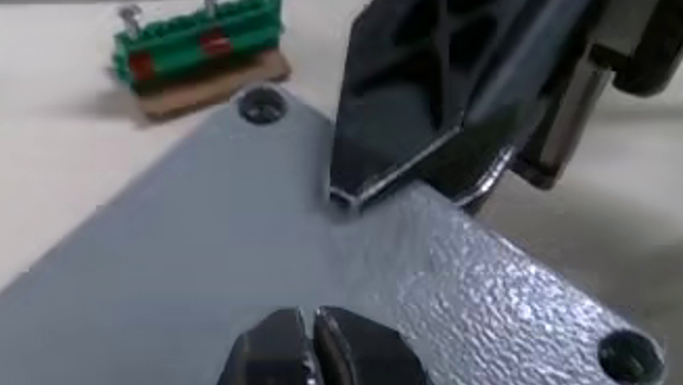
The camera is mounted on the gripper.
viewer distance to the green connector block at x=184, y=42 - 21.4cm
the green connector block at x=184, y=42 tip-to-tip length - 4.7cm
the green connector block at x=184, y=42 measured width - 1.3cm
